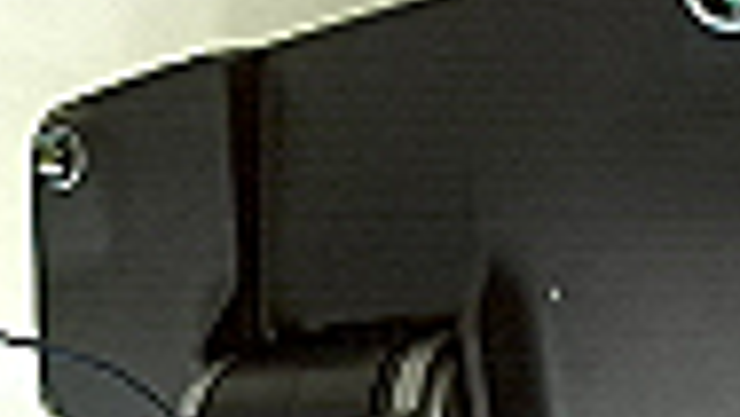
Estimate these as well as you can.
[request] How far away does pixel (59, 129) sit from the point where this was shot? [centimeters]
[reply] Its depth is about 63.4 cm.
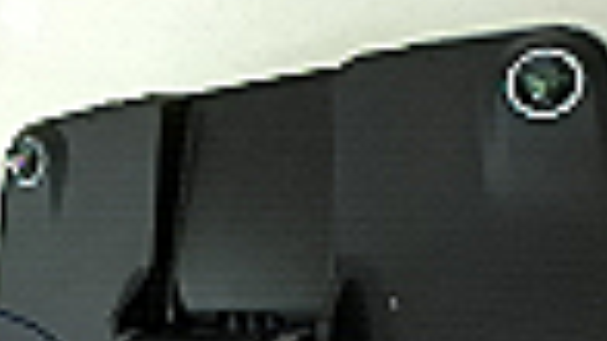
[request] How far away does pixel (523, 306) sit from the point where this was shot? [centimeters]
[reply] Its depth is about 40.6 cm.
